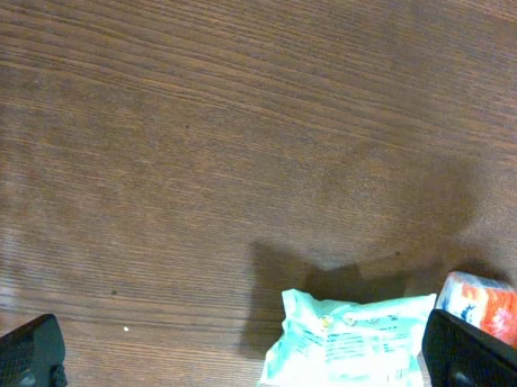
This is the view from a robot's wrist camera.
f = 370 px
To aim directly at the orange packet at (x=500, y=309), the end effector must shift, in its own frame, down.
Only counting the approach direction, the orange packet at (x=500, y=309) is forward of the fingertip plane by 14.8 cm.
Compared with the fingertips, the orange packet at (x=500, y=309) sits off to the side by 20.1 cm to the right.
